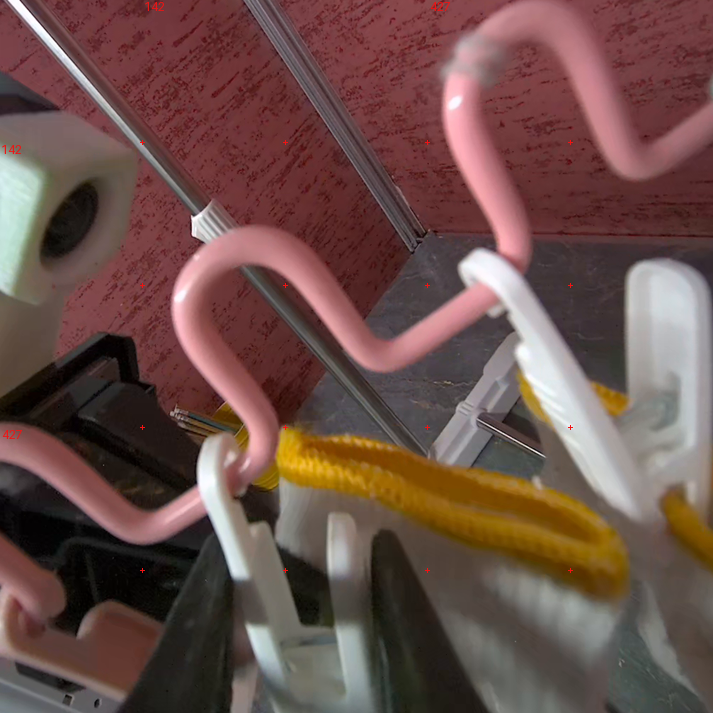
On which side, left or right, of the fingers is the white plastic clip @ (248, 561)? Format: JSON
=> {"estimate": "left"}
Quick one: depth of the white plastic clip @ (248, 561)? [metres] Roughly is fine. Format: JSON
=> {"estimate_m": 0.08}
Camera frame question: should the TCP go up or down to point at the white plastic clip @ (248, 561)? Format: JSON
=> {"estimate": "up"}
